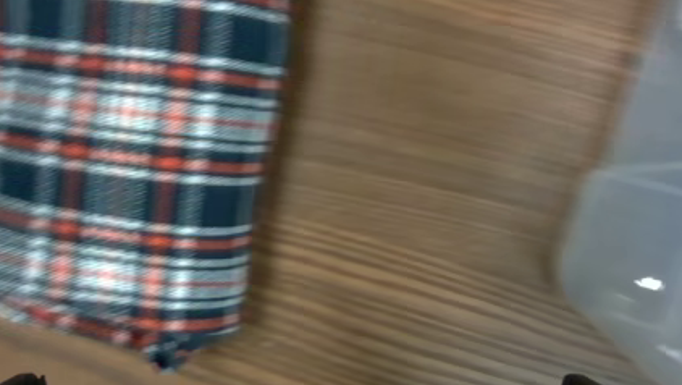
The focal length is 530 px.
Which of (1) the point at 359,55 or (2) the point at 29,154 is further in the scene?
(1) the point at 359,55

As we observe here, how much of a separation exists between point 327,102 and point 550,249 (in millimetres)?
143

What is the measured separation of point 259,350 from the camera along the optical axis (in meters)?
0.284

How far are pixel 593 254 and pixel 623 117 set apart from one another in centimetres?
7.3

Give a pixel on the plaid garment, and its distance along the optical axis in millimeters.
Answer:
(118, 135), 220 millimeters

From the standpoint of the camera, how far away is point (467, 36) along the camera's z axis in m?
0.275

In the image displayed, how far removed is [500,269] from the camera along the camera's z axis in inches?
11.31

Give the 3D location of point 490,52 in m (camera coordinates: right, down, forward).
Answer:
(0.076, -0.071, 0.276)

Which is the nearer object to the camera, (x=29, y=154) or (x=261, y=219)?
(x=29, y=154)

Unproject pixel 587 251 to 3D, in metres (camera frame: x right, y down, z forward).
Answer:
(0.132, 0.032, 0.289)

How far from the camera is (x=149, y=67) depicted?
216mm

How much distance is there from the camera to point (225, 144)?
22.8cm

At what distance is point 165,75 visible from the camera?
0.217m

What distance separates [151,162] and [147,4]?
6.5 centimetres

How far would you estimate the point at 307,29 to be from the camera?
0.885ft

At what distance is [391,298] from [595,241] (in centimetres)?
11.3

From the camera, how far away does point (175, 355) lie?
0.246m
